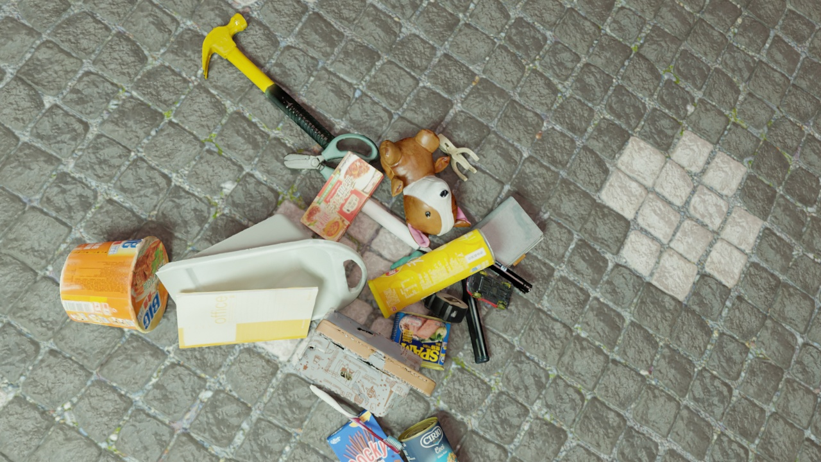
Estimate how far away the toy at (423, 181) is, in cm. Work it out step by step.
Opposite edges: (386, 139), (425, 247)
Actual size across the line of sight ≈ 20.3 cm
Size in the image = √((425 - 386)² + (247 - 139)²) = 115 px
Focal length ≈ 590 px
Depth = focal length · actual size / size in the image = 590 · 20.3 / 115 = 104.1 cm
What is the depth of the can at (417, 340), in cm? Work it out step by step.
Opposite edges: (390, 336), (447, 347)
Actual size across the line of sight ≈ 10.0 cm
Size in the image = √((447 - 390)² + (347 - 336)²) = 58 px
Depth = focal length · actual size / size in the image = 590 · 10.0 / 58 = 101.7 cm
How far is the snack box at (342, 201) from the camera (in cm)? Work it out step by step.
Opposite edges: (368, 162), (317, 233)
Actual size across the line of sight ≈ 15.4 cm
Size in the image = √((368 - 317)² + (233 - 162)²) = 87 px
Depth = focal length · actual size / size in the image = 590 · 15.4 / 87 = 104.4 cm
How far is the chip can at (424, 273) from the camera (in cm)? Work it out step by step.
Opposite edges: (374, 300), (487, 243)
Actual size across the line of sight ≈ 21.5 cm
Size in the image = √((487 - 374)² + (300 - 243)²) = 127 px
Depth = focal length · actual size / size in the image = 590 · 21.5 / 127 = 99.9 cm
